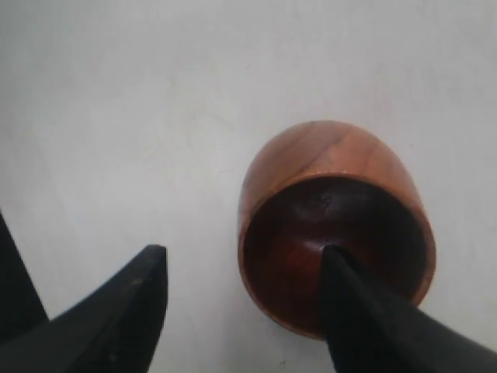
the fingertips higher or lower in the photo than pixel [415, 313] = higher
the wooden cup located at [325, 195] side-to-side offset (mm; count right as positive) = 36
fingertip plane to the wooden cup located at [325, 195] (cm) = 5.3
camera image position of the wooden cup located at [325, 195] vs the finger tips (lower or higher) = higher
